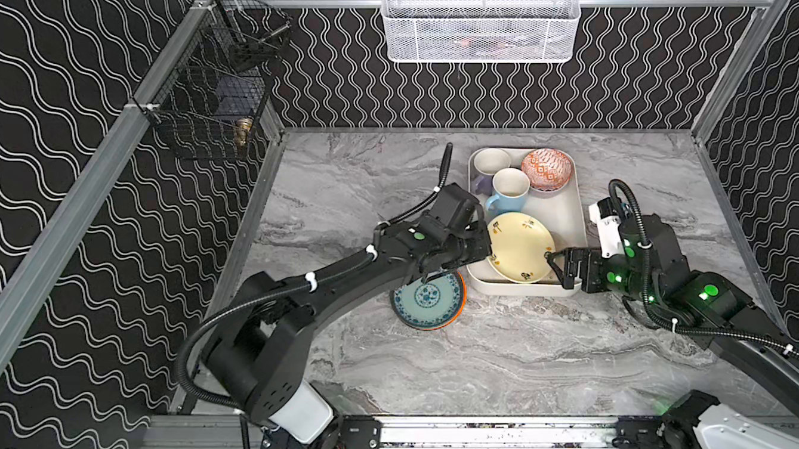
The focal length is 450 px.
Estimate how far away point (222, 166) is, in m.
1.01
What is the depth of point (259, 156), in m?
1.20
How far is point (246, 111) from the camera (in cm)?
85.8
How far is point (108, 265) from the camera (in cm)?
67.9
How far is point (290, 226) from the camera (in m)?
1.03
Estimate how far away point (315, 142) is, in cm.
121.2
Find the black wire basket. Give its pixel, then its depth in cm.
(210, 98), 94.8 cm
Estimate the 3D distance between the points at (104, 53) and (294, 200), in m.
0.49
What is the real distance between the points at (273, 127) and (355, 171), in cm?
28.6
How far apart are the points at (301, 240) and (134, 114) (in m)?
0.41
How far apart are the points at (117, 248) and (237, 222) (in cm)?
38.4
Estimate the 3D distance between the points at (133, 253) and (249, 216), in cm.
37.6
